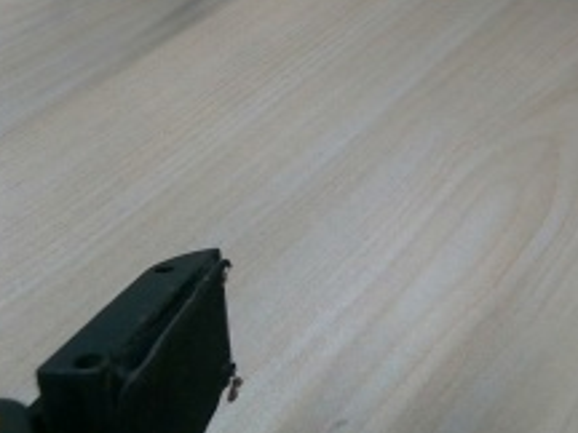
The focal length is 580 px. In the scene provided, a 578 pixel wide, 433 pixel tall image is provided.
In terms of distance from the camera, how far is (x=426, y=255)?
0.490 ft

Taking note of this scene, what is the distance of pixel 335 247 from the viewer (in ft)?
0.503

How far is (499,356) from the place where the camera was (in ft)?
0.429

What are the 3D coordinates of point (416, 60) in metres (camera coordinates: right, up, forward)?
(0.044, 0.054, 0.196)

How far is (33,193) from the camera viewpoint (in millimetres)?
172

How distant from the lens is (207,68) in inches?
7.85

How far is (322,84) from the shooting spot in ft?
0.629

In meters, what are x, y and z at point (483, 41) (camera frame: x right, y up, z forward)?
(0.069, 0.063, 0.201)

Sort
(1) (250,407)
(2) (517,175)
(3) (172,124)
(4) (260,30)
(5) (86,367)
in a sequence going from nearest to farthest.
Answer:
(5) (86,367)
(1) (250,407)
(2) (517,175)
(3) (172,124)
(4) (260,30)

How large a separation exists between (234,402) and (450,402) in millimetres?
48

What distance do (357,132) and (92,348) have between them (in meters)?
0.125

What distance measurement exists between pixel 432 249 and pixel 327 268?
0.028 metres

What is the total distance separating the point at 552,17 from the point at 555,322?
0.130 meters

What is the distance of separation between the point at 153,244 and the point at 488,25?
0.140 metres

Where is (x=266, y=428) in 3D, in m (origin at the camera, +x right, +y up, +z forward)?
(-0.005, -0.046, 0.127)

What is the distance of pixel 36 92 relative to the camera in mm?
197

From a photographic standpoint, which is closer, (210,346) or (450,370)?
(210,346)

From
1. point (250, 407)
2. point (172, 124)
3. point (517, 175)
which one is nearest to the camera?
point (250, 407)

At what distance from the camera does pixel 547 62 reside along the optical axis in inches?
7.56

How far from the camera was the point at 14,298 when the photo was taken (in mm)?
153

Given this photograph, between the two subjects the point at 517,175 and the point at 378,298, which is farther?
the point at 517,175

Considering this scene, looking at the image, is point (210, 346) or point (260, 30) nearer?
point (210, 346)

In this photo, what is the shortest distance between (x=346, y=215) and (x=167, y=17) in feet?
0.351
